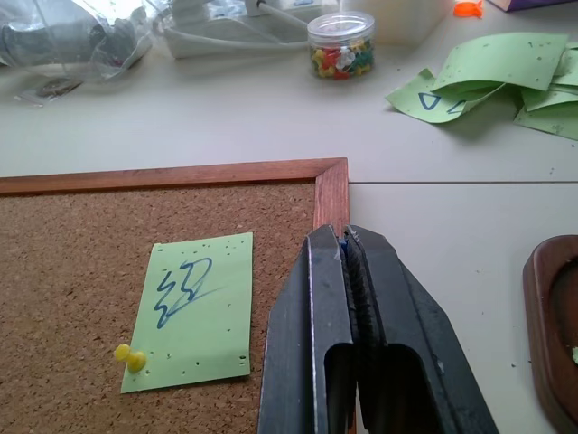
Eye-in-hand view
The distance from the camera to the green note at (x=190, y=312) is 6.1 inches.
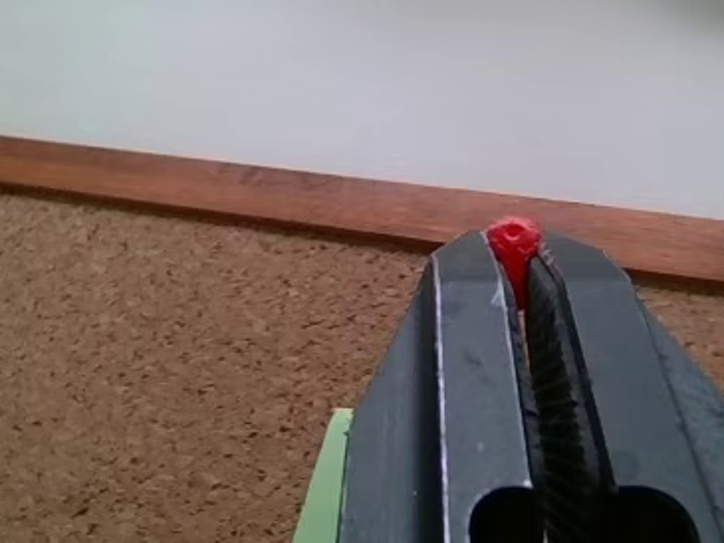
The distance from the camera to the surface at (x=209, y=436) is 6.4 inches.
